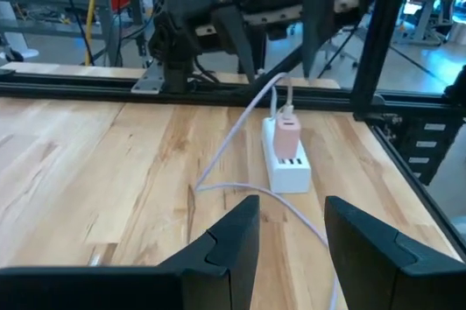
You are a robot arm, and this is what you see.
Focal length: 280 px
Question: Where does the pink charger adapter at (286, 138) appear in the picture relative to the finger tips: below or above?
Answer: above

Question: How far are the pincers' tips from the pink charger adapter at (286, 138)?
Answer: 26.0 centimeters

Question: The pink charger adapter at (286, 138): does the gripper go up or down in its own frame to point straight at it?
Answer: down

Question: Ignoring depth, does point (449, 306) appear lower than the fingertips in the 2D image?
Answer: yes

